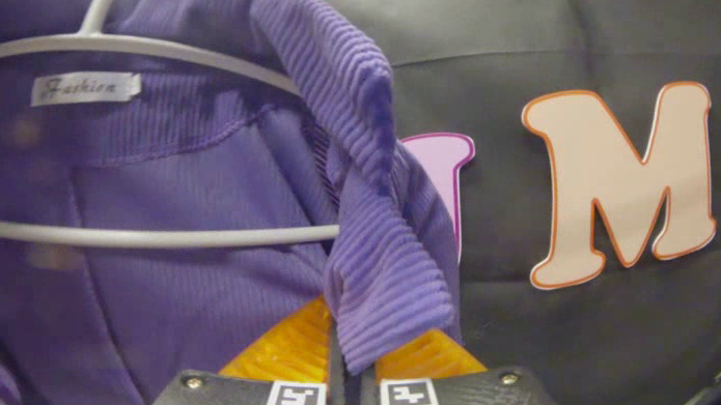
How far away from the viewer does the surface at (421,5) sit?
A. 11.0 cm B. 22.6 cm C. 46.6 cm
C. 46.6 cm
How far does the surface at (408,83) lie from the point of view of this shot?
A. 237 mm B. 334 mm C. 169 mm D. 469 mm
D. 469 mm
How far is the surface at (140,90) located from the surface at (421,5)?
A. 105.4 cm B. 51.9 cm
B. 51.9 cm
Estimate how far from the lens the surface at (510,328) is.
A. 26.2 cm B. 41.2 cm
B. 41.2 cm
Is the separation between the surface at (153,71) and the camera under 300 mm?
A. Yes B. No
A. Yes
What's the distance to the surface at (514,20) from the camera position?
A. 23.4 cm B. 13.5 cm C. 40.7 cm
C. 40.7 cm
